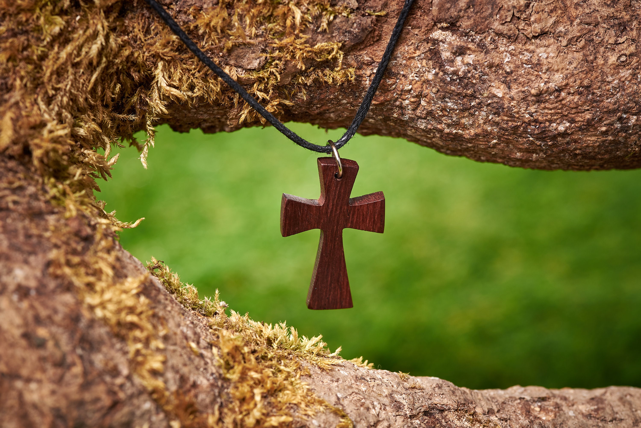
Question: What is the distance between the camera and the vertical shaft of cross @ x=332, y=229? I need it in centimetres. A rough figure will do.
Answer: 15 cm.

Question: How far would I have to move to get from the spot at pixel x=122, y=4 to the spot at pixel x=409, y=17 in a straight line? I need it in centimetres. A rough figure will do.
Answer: 7 cm.

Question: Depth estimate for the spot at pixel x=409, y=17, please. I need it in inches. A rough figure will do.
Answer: 5 in.

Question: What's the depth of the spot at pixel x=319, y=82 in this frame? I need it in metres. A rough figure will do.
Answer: 0.14 m.

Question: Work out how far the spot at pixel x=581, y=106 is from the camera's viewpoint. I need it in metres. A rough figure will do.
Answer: 0.14 m.

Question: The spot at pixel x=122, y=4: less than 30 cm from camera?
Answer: Yep.

